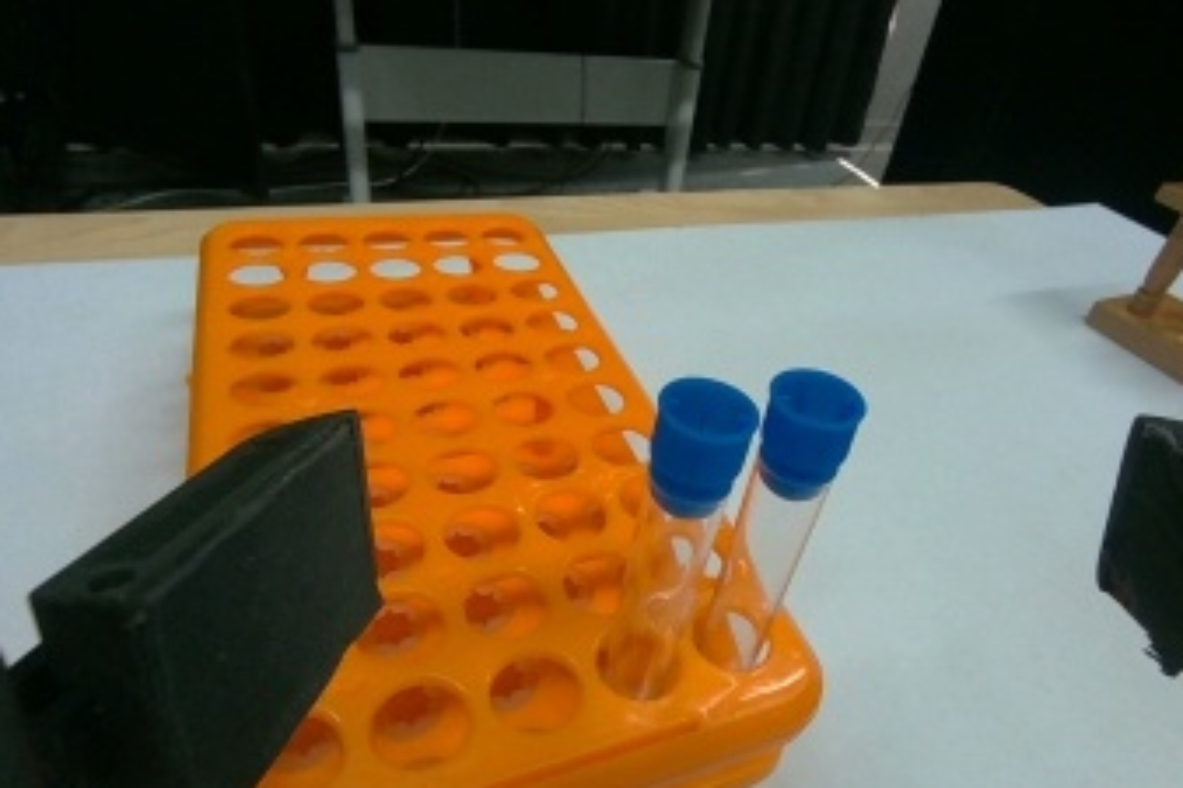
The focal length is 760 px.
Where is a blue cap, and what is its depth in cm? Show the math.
Position in the image: (708, 415)
Edges: (669, 512), (720, 382)
Size in pixels = √((720 - 669)² + (512 - 382)²) = 140 px
Physical size ≈ 2.3 cm
Distance = focal length · physical size / size in pixels = 760 · 2.3 / 140 = 12.5 cm
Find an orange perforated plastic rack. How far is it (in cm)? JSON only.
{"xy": [414, 320], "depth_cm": 25.2}
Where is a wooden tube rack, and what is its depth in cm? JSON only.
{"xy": [1153, 320], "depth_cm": 42.7}
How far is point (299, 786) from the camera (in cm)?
13.2
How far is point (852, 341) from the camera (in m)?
0.385
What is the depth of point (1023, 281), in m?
0.481
